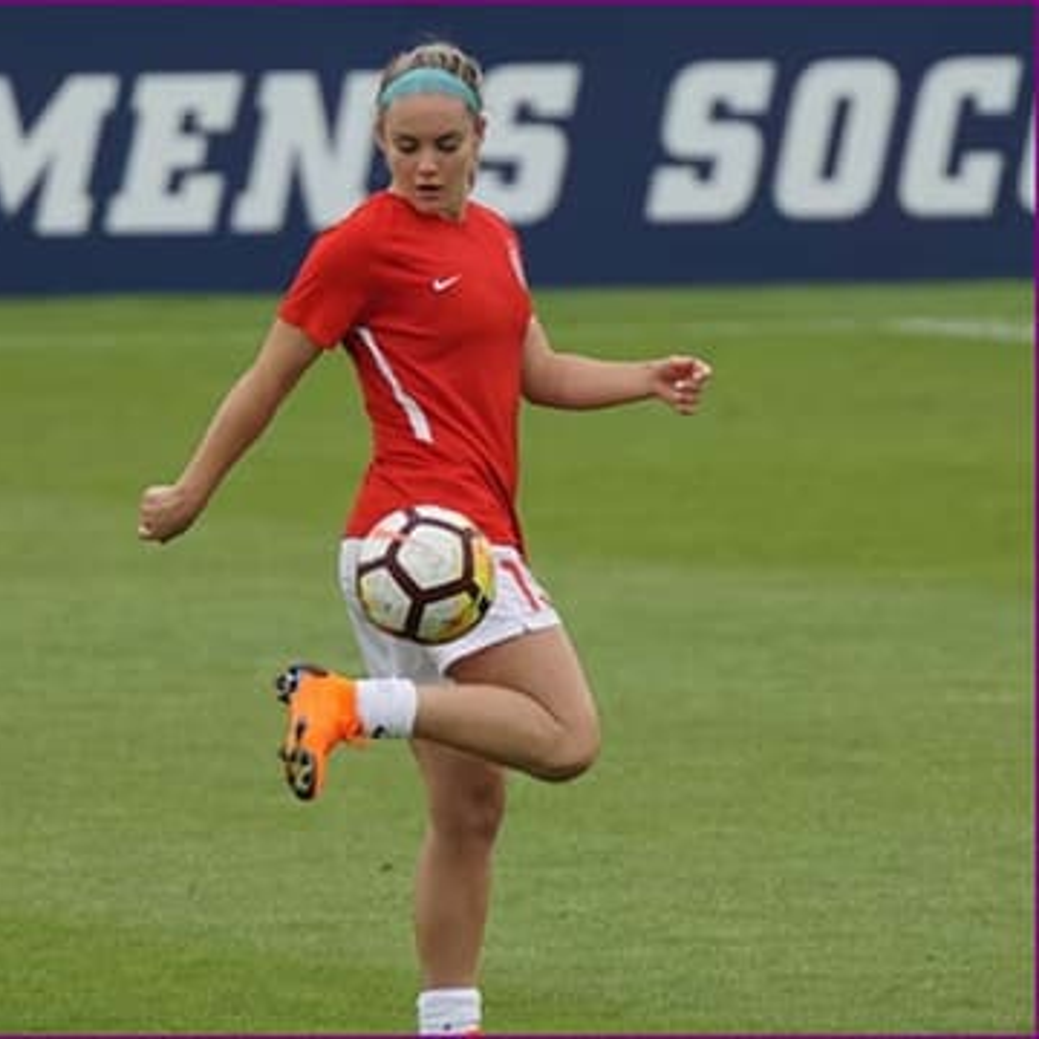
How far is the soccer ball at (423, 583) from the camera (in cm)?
1964.1
